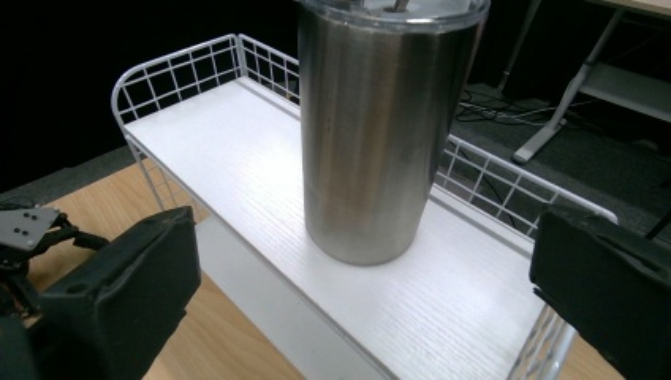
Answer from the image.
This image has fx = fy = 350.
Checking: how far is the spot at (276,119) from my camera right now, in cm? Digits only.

36.1

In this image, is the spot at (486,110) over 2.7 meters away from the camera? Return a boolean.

false

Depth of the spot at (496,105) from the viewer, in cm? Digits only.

206.7

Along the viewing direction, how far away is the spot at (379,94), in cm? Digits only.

14.7

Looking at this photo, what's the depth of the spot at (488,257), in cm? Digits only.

25.1

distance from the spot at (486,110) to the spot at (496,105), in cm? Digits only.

11.5

